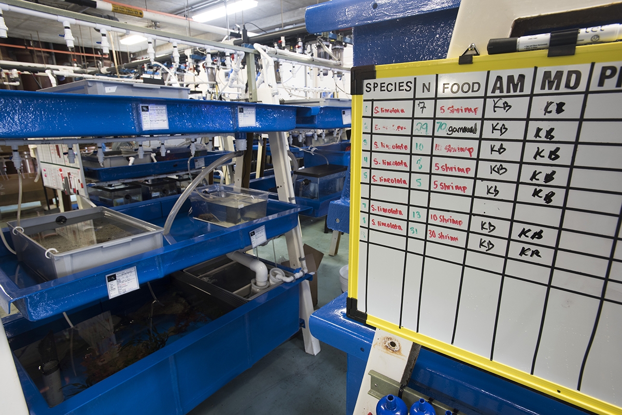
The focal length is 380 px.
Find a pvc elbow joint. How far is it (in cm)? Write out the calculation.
Position in the image: (253, 267)
Edge pixels: (234, 251), (267, 281)
Span in the image = sqrt((267 - 234)^2 + (281 - 251)^2) = 45 px
Physical span: about 20.4 cm
Depth = focal length * physical span / span in the image = 380 * 20.4 / 45 = 172.3 cm
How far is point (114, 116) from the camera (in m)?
1.019
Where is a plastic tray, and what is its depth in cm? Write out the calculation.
Position in the image: (81, 239)
Edge pixels: (15, 247), (161, 232)
Span in the image = sqrt((161 - 15)^2 + (247 - 232)^2) = 147 px
Physical span: about 49.2 cm
Depth = focal length * physical span / span in the image = 380 * 49.2 / 147 = 127.2 cm
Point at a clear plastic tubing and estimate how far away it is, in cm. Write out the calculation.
Position in the image: (195, 186)
Edge pixels: (163, 234), (233, 152)
Span in the image = sqrt((233 - 163)^2 + (234 - 152)^2) = 108 px
Physical span: about 41.4 cm
Depth = focal length * physical span / span in the image = 380 * 41.4 / 108 = 145.7 cm
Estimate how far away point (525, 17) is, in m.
0.633
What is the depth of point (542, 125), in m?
0.585
